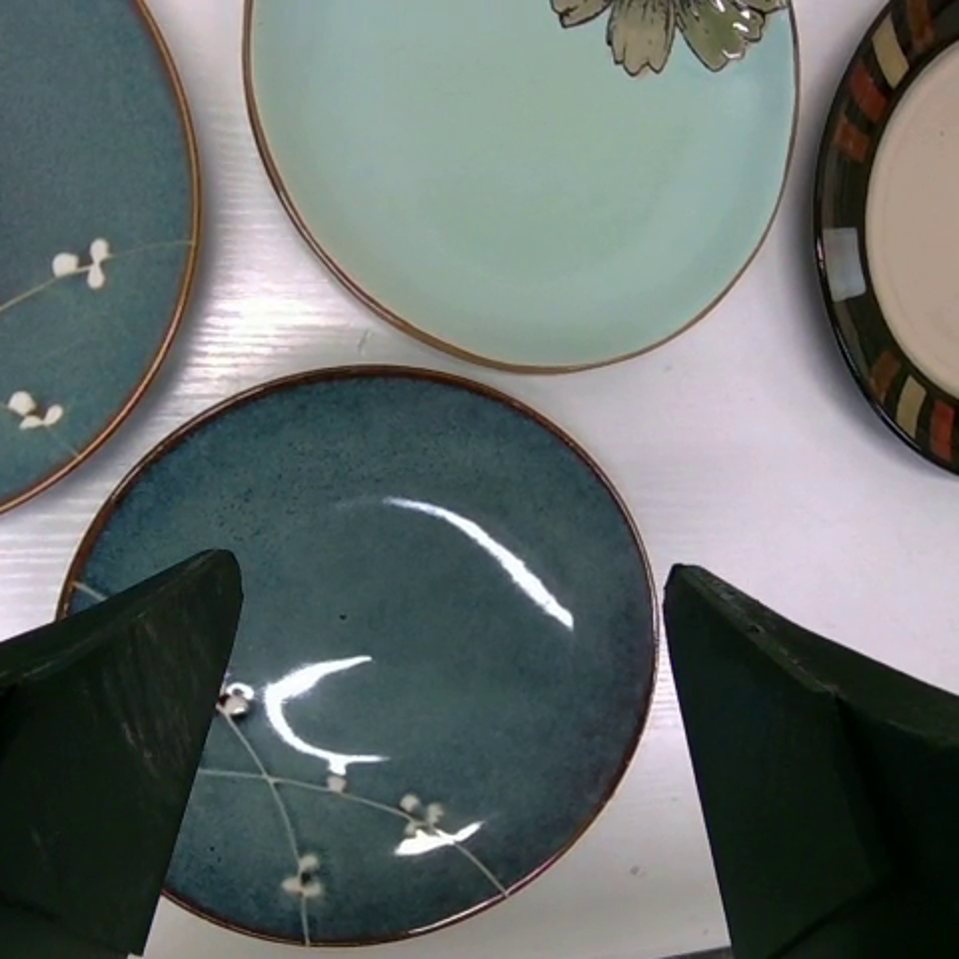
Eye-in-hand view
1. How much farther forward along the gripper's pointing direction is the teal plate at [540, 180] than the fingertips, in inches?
7.2
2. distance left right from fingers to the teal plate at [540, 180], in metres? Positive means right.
0.026
